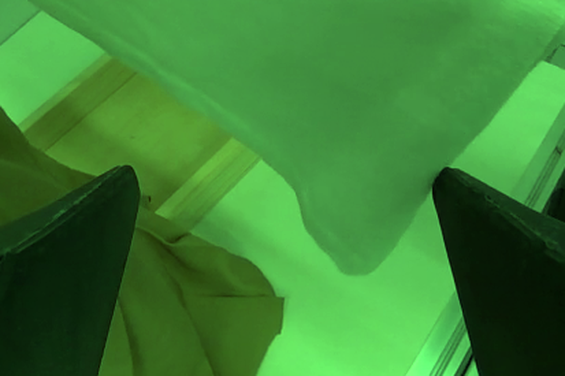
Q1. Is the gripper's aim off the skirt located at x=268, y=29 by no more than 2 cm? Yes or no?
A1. No.

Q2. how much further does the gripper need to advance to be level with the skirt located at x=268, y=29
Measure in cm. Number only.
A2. 3.2

